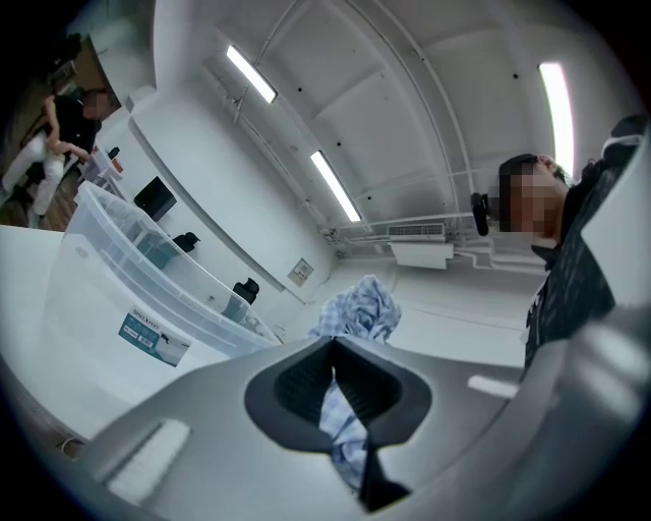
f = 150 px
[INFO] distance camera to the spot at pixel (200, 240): 2214 mm.
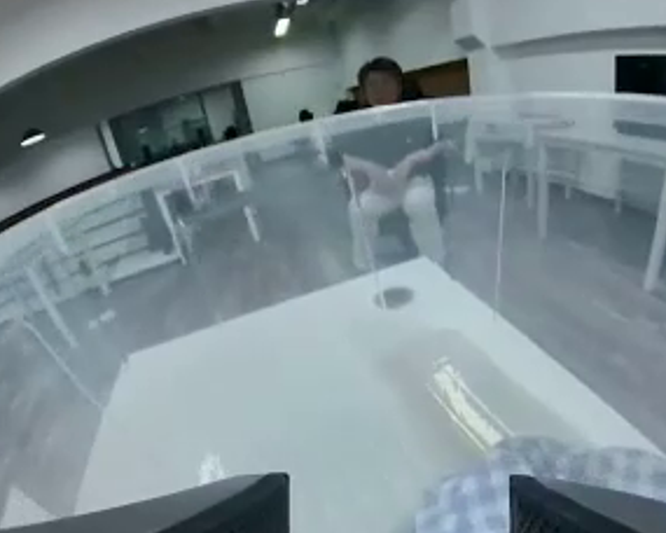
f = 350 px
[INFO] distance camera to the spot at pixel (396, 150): 373 mm.
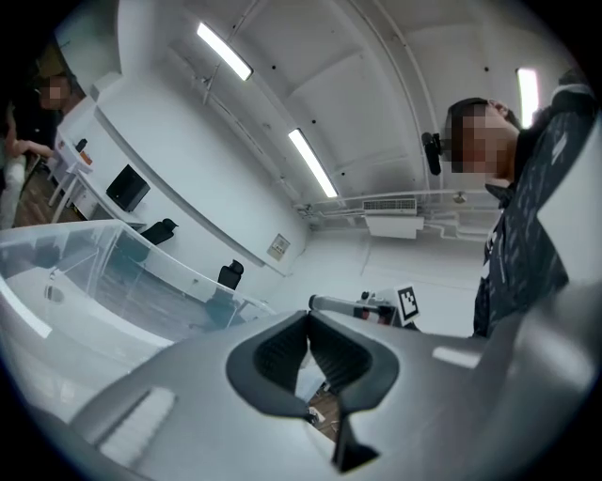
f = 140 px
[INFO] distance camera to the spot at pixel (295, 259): 3657 mm.
